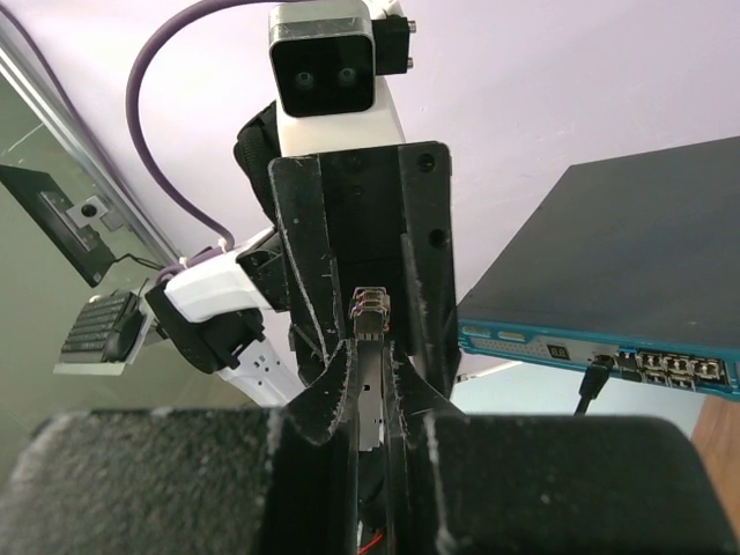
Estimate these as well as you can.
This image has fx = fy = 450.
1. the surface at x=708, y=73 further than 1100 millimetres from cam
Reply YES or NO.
NO
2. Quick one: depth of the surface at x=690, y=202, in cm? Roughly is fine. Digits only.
35
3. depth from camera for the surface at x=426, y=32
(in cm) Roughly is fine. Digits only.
62
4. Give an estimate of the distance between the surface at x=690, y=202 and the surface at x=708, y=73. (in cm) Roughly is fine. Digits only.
40
